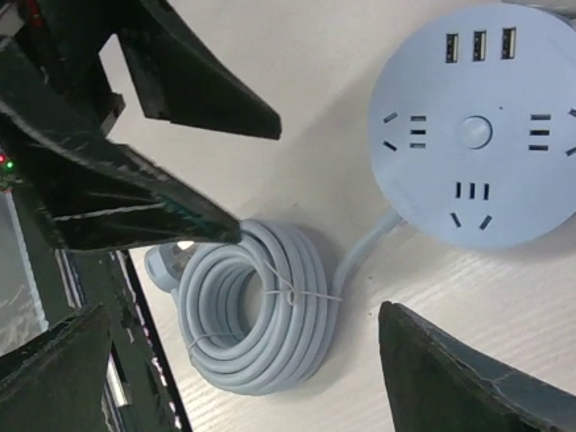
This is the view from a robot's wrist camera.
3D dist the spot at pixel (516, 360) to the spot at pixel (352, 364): 9 cm
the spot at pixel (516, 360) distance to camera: 28 cm
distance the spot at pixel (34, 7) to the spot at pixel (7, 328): 42 cm
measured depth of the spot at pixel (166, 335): 42 cm
